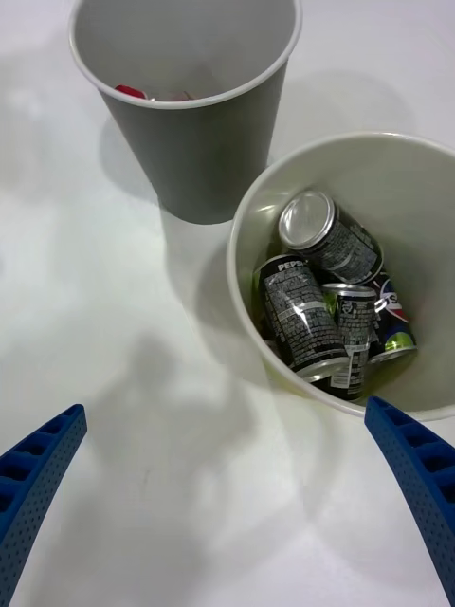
(1) Give me the depth of the can at x=301, y=320.
Solution: approx. 303 millimeters
